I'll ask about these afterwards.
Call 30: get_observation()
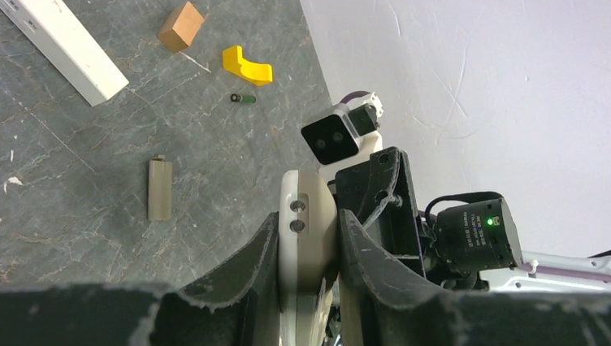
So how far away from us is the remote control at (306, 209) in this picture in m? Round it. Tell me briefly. That's 0.12 meters.
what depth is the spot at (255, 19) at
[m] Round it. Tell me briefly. The camera is 0.54 meters from the spot at (255, 19).
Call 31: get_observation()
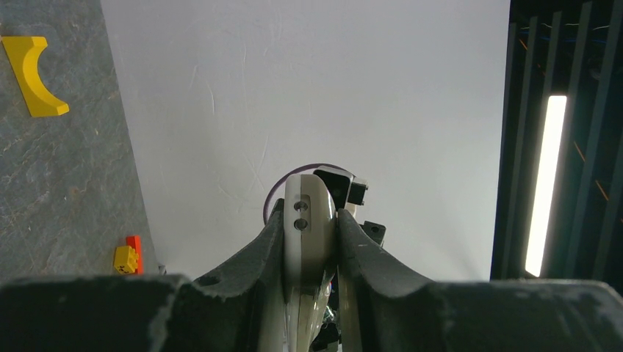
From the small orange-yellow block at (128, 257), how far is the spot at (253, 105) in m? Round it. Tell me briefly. It comes to 0.38 meters.
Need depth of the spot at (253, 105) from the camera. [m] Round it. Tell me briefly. I'd estimate 0.70 meters.
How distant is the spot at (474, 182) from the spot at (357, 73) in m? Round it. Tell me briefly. 0.45 meters
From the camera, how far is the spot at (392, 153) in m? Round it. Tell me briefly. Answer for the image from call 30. Depth: 0.24 meters.
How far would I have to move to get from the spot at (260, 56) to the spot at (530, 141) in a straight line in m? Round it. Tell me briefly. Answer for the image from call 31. My estimate is 2.35 meters.
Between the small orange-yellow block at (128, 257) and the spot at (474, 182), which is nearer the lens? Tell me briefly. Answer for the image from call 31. The small orange-yellow block at (128, 257).
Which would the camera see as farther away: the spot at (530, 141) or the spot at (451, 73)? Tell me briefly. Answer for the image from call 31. I'd go with the spot at (530, 141).
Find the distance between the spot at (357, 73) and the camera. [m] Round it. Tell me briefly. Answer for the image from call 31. I'd estimate 0.74 meters.
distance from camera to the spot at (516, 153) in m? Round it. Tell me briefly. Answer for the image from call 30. That's 0.69 meters.
